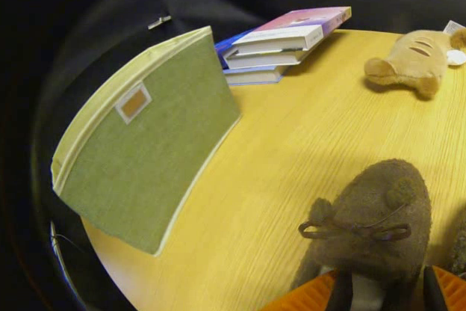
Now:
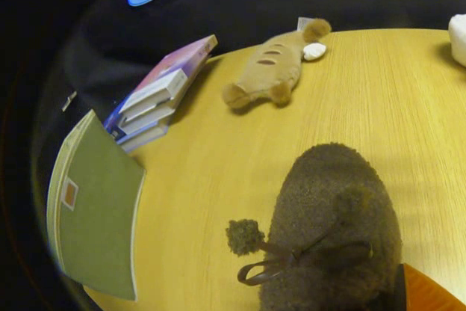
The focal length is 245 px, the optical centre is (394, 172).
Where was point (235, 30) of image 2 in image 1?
[367, 11]
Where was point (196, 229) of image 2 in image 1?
[290, 194]
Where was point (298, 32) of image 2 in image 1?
[445, 34]
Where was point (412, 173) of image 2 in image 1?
out of view
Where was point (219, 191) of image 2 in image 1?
[337, 162]
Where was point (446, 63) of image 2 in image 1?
out of view
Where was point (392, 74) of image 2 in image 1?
out of view
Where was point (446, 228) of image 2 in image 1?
out of view
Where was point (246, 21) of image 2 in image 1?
[384, 5]
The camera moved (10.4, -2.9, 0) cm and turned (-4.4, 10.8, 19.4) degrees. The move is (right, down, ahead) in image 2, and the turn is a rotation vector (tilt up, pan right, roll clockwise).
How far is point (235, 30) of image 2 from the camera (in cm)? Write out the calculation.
Match in image 1: (367, 11)
Lens distortion: too large to triangulate
Estimated depth ~ 44.8 cm
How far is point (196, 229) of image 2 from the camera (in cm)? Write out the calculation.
Match in image 1: (290, 194)
Lens distortion: too large to triangulate
Estimated depth ~ 22.1 cm
